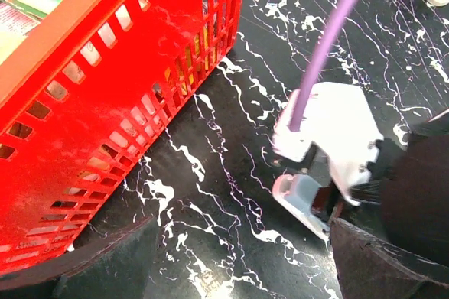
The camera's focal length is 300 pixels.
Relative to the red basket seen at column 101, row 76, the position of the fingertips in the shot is lower.
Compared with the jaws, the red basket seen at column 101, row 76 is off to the left.
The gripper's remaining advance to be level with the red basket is 11 cm.
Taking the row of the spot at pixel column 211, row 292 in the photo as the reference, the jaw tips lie above it.
